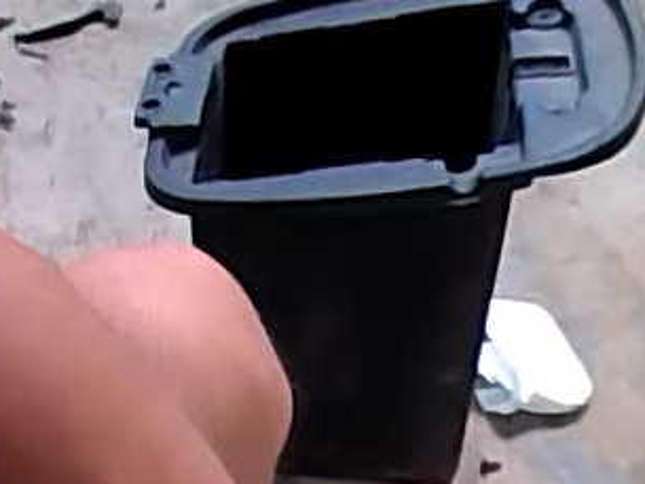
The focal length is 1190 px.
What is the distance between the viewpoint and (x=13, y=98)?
121.3cm

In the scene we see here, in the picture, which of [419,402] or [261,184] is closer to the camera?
[261,184]

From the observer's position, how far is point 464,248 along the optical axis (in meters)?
0.720

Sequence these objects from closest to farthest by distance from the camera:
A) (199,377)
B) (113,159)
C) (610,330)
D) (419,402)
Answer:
(199,377) < (419,402) < (610,330) < (113,159)

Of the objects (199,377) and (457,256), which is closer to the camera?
(199,377)

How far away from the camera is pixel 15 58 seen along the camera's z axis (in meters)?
1.257

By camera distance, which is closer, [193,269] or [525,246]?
[193,269]

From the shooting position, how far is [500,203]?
0.692 meters

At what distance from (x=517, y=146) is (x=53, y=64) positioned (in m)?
0.728

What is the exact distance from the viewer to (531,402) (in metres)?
0.938

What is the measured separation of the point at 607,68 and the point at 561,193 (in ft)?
1.366

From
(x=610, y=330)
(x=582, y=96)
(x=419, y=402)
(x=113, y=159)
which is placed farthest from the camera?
(x=113, y=159)

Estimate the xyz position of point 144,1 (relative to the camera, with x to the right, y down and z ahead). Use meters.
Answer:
(-0.199, -0.271, 1.317)

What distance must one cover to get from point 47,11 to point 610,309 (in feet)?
2.250

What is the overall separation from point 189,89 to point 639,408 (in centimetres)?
44.4

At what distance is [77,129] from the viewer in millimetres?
1186

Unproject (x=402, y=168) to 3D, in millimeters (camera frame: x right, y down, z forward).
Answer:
(45, -42, 677)

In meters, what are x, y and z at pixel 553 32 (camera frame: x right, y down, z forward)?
(0.141, -0.129, 0.746)

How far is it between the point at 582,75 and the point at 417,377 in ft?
0.741

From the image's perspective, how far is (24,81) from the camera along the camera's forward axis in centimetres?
122.6

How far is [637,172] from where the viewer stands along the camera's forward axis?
44.36 inches

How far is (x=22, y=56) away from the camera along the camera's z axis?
1257 mm

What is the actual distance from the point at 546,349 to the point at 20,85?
60.6 cm
